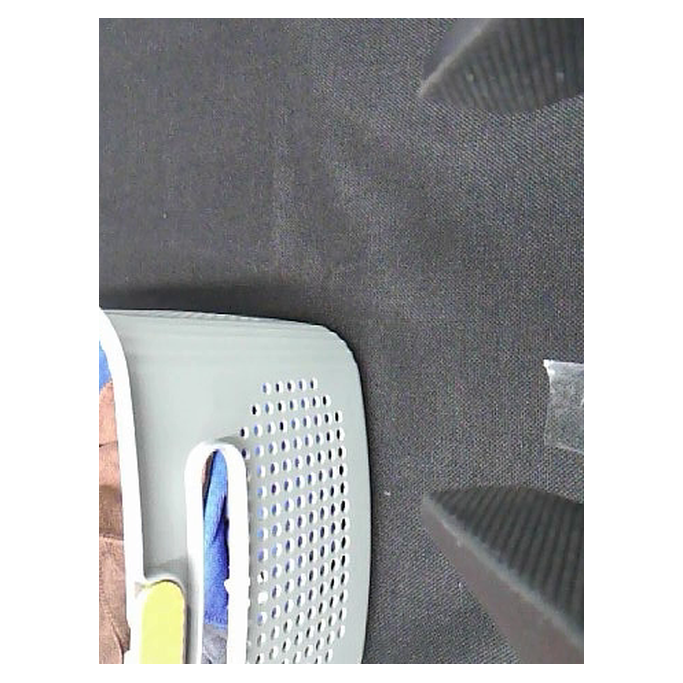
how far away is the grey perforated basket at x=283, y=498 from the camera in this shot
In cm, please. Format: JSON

{"answer_cm": 35.8}

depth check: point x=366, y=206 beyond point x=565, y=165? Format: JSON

{"answer": true}

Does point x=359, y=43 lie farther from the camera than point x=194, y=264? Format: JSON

{"answer": false}

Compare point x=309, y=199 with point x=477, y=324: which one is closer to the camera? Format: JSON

{"answer": "point x=477, y=324"}

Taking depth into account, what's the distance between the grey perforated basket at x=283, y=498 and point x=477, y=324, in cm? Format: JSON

{"answer_cm": 14.4}

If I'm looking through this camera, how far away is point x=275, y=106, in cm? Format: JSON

{"answer_cm": 48.0}

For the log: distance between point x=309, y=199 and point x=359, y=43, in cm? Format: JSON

{"answer_cm": 10.6}

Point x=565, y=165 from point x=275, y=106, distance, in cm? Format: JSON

{"answer_cm": 21.8}

